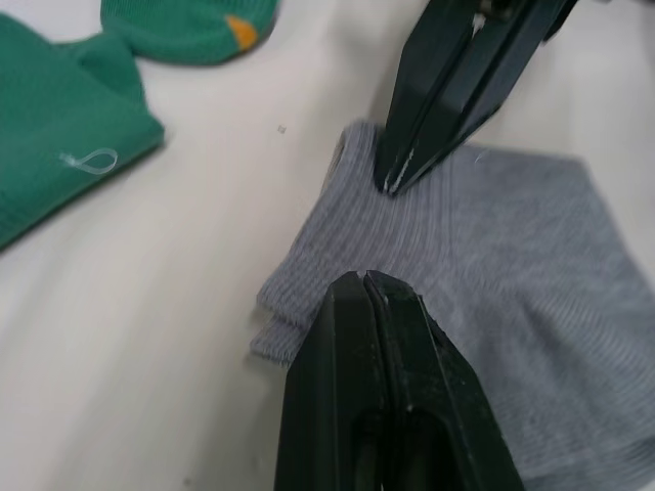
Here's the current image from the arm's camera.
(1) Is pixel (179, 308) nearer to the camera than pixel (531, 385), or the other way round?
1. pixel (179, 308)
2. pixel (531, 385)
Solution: 2. pixel (531, 385)
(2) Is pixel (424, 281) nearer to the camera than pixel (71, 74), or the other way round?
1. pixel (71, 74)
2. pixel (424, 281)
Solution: 2. pixel (424, 281)
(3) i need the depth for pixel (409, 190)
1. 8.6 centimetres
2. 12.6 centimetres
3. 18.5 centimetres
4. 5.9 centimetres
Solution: 2. 12.6 centimetres
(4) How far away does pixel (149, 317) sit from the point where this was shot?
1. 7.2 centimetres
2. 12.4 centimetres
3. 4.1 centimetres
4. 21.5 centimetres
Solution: 2. 12.4 centimetres
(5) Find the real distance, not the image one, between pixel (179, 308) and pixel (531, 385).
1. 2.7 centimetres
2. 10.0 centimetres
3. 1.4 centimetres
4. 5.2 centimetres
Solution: 2. 10.0 centimetres
